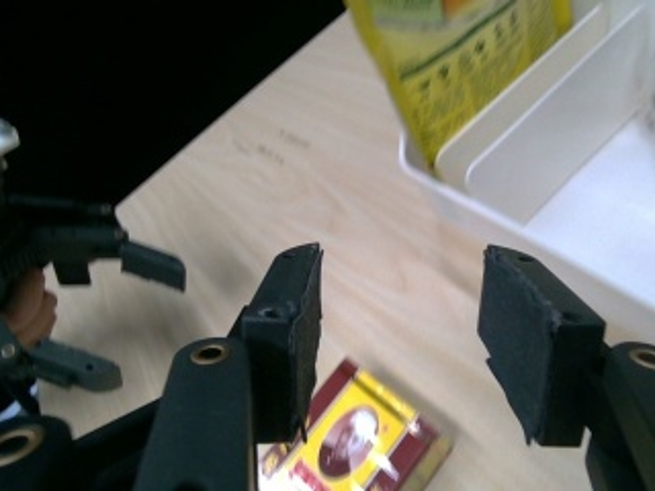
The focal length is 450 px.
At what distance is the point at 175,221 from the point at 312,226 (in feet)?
0.524

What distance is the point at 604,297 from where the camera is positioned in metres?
0.161

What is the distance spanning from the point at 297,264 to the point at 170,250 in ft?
1.073

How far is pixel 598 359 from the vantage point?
0.066 metres

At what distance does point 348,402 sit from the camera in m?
0.199

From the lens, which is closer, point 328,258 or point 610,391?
point 610,391

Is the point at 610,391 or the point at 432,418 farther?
the point at 432,418

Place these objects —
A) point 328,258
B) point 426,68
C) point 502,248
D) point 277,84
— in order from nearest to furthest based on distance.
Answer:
1. point 502,248
2. point 426,68
3. point 328,258
4. point 277,84

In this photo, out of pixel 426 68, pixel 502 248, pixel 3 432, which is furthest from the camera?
pixel 426 68

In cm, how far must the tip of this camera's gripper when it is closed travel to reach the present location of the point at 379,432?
10.2

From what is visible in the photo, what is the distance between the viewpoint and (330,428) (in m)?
0.196

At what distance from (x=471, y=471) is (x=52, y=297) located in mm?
272

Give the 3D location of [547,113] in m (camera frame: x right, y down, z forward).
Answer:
(0.104, -0.063, 0.203)

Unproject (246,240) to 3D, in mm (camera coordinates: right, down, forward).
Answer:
(-62, -4, 349)

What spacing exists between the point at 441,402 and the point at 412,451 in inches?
1.44

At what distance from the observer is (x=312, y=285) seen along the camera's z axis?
85mm

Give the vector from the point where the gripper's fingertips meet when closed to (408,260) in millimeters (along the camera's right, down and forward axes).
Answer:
(31, 3, 150)

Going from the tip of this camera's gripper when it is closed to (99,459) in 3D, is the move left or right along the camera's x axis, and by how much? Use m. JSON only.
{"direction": "left", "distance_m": 0.048}

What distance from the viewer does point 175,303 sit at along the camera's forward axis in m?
0.344

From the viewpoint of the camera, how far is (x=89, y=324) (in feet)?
1.250

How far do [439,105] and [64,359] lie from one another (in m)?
0.213

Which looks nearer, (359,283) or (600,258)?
(600,258)

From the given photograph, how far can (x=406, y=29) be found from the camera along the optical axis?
0.591ft

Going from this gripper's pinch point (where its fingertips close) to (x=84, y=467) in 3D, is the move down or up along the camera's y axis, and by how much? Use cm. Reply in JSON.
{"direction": "down", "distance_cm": 2.3}

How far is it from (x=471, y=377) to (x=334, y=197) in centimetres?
17.0

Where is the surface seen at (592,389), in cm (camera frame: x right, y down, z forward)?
(4.1, 2.2, 6.6)

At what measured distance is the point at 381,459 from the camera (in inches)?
6.96
